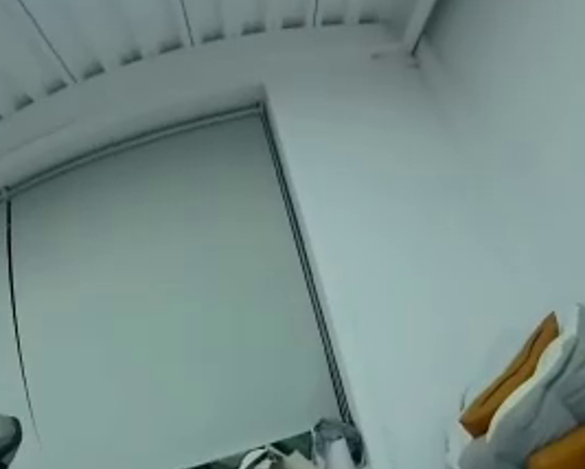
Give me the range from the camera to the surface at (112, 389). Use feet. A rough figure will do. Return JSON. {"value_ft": 5}
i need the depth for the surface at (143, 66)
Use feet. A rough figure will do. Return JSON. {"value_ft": 6}
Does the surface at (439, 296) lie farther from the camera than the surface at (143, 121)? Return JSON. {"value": false}
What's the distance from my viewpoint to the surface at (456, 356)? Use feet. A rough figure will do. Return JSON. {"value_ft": 5}
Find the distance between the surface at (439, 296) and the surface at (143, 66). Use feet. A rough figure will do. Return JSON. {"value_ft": 7}
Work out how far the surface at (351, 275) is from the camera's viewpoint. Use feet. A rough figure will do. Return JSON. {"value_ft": 5}
